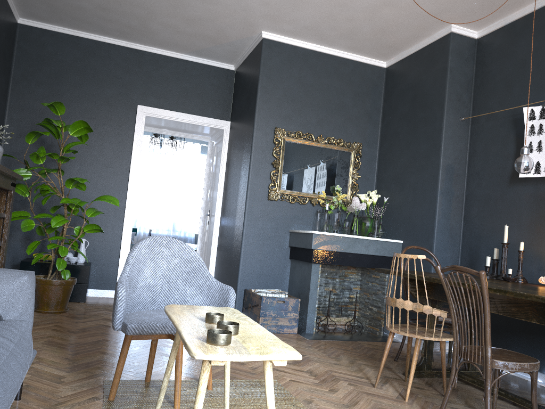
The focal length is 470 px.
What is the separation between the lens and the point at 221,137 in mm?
6421

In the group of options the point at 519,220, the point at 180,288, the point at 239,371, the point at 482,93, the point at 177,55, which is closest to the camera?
the point at 180,288

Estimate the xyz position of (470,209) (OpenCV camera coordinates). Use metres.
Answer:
(1.82, -0.03, 4.33)

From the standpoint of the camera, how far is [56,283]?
416cm

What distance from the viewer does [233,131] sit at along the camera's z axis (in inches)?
226

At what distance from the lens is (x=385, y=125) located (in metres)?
5.32

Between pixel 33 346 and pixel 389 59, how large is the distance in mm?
4476

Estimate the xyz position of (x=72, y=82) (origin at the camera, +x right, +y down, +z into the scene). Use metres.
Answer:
(-2.29, -1.48, 5.39)

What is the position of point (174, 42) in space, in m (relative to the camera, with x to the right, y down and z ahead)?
(-1.13, -1.96, 5.46)

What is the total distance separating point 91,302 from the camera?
5.00 metres

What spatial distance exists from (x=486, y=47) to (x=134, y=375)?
4071 mm

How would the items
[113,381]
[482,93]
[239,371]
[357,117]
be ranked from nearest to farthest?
[113,381]
[239,371]
[482,93]
[357,117]

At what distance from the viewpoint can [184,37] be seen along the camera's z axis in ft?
17.3

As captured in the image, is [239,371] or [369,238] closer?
[239,371]

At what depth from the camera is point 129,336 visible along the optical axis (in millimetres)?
2321

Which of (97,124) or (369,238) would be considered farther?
(97,124)

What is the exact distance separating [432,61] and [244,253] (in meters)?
2.67

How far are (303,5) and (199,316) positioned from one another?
347cm

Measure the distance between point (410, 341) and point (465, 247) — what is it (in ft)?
5.20

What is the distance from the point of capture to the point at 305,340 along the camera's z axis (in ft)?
13.7

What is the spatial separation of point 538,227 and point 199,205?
813 centimetres

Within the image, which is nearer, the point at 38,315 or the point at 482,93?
the point at 38,315

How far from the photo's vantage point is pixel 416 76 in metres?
4.86
